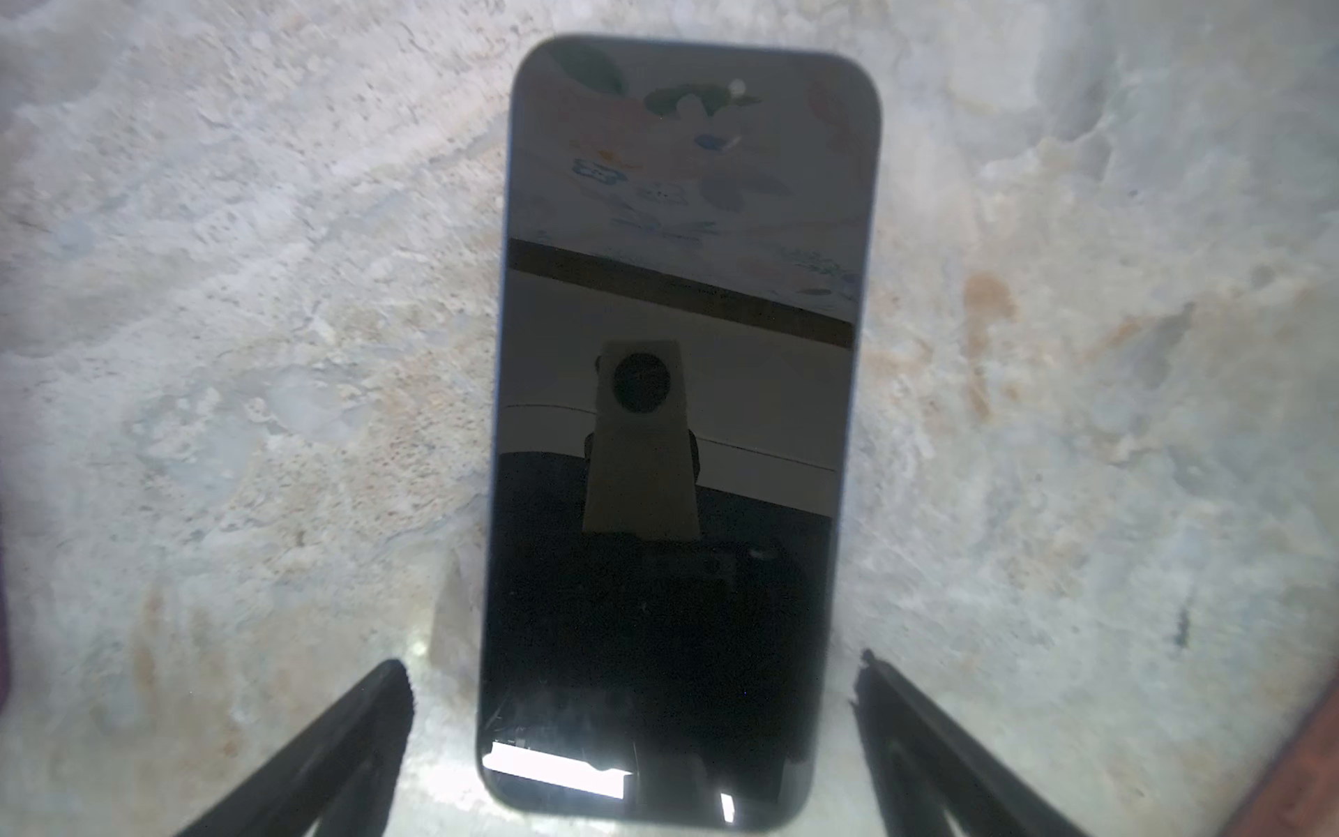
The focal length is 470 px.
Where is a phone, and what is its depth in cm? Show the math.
Location: (681, 405)
Endpoints: (495, 420), (846, 446)
Size in the image = sqrt((846 - 495)**2 + (446 - 420)**2) = 352 px
True size ~ 7.0 cm
Distance = focal length * true size / size in the image = 470 * 7.0 / 352 = 9.3 cm
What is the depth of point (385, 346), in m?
0.102
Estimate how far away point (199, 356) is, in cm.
10.3
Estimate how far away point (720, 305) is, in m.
0.092
